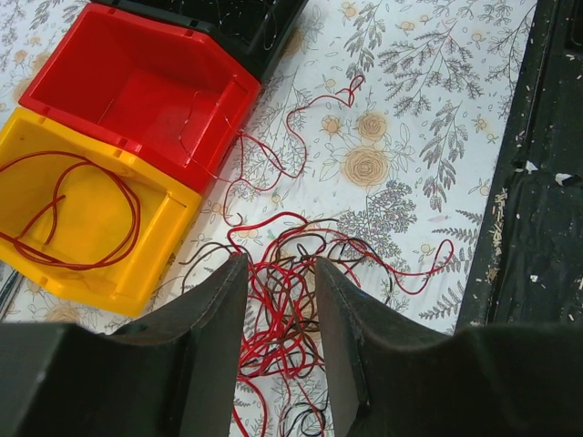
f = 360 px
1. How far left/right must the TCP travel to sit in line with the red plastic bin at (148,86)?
151 millimetres to the left
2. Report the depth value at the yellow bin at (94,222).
361 millimetres
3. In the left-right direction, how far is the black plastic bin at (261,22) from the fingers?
22 millimetres to the left
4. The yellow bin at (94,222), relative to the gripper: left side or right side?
left
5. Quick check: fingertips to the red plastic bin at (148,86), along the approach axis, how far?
285 millimetres
